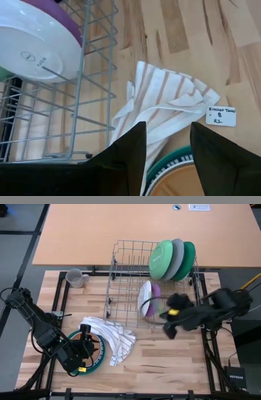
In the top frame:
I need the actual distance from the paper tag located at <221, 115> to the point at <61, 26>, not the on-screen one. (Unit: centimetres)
32.1 cm
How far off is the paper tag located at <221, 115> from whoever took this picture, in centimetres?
29.8 cm
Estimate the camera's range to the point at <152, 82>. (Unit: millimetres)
335 mm
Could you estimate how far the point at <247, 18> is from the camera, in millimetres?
335 mm
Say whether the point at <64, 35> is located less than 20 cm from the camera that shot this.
no
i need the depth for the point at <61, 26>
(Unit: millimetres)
315 mm
